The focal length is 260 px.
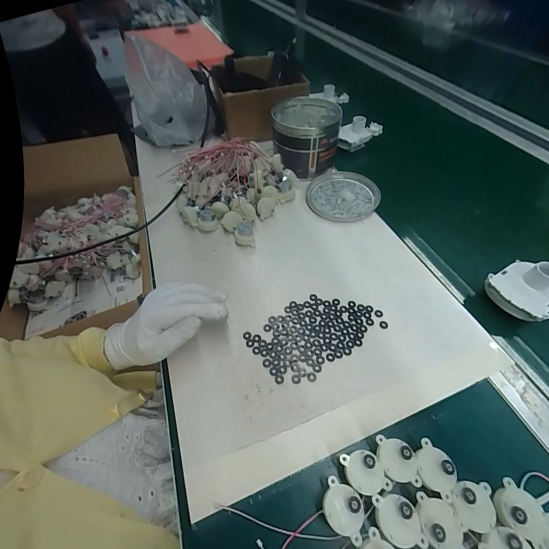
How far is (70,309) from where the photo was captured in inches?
21.10

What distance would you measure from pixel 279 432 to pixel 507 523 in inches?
7.65

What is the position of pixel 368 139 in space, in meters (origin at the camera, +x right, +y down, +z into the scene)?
(0.205, -0.296, 0.576)

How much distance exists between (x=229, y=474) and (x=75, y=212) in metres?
0.669

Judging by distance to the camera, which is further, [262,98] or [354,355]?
[262,98]

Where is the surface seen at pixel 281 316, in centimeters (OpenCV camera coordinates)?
(1.0, 5.6, 35.2)

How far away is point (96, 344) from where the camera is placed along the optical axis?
319 millimetres

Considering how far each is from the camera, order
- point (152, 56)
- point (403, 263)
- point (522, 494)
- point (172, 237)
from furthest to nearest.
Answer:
point (152, 56) → point (172, 237) → point (403, 263) → point (522, 494)

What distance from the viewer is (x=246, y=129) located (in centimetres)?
58.0

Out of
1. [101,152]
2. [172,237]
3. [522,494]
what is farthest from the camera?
[101,152]

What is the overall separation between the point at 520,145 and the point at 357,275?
0.494 metres

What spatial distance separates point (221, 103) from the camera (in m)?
0.543

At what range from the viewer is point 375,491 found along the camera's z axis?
226 mm

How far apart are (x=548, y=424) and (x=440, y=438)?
0.370 ft

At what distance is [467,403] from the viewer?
0.285 meters

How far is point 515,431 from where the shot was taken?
0.876 feet

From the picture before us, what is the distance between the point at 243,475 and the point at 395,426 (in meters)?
0.160

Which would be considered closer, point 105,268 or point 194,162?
point 194,162

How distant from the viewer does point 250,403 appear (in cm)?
29.1

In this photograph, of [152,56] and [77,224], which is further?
[77,224]

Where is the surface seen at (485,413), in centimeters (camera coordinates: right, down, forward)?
(22.3, 14.7, 27.9)

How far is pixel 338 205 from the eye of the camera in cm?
47.8

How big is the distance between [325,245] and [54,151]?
736 millimetres
